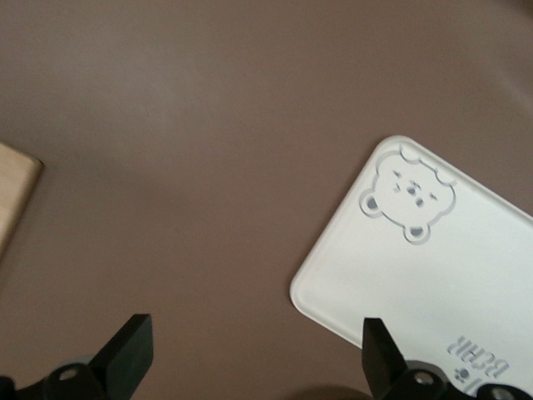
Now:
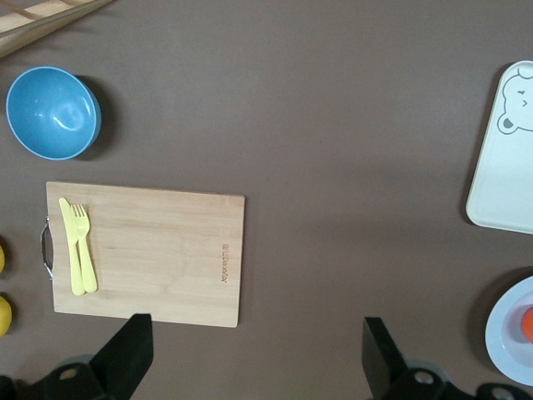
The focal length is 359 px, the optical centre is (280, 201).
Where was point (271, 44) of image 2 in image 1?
[137, 5]
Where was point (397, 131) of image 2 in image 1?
[244, 160]
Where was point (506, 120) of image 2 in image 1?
[371, 199]
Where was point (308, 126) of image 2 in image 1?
[144, 112]
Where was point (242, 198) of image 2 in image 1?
[32, 162]
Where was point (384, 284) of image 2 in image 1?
[166, 339]
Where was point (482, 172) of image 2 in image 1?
[325, 248]
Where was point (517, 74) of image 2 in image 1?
[399, 152]
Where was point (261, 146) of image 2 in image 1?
[82, 112]
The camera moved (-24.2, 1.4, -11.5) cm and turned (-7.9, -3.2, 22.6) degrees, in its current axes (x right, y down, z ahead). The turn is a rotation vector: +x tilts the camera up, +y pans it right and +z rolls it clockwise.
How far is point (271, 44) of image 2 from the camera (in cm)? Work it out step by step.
Match in image 1: (137, 5)
Lens distortion: small
Without the rotation = (137, 5) rotated by (7.9, 3.2, -22.6) degrees = (73, 16)
Shift in x = 73 − 271 = -198 px
Pixels from centre = 73 − 280 = -207 px
Depth = (focal length × move right − pixels from centre × move ahead) / shift = (359 × (-24.2) − (-207) × (-11.5)) / (-198) = (-8687.8 − 2380.5) / (-198) = -11068.3 / (-198) = 55.9 cm
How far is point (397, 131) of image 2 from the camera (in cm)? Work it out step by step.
Match in image 1: (244, 160)
Lens distortion: small
Without the rotation = (244, 160) rotated by (7.9, 3.2, -22.6) degrees = (240, 124)
Shift in x = 240 − 397 = -157 px
Pixels from centre = 240 − 280 = -40 px
Depth = (focal length × move right − pixels from centre × move ahead) / shift = (359 × (-24.2) − (-40) × (-11.5)) / (-157) = (-8687.8 − 460) / (-157) = -9147.8 / (-157) = 58.3 cm
